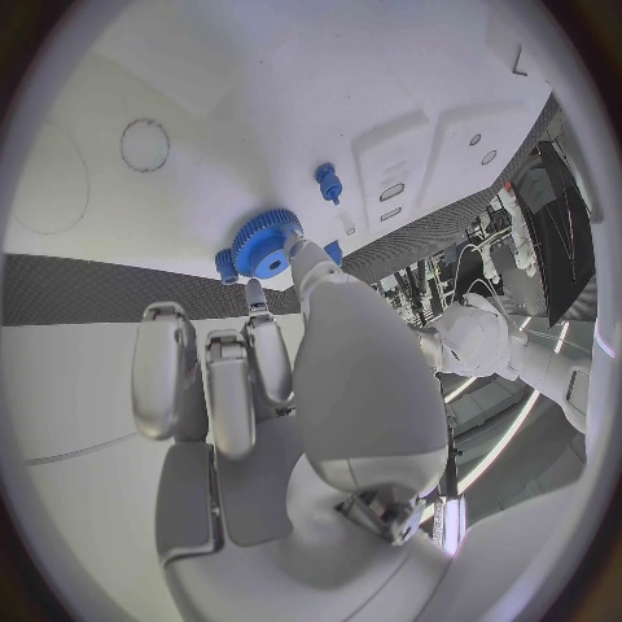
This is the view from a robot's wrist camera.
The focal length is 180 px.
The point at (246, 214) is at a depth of 11.9 cm.
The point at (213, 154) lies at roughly 6.8 cm from the camera.
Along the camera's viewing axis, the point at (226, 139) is 6.4 cm out.
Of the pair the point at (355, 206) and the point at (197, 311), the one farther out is the point at (197, 311).
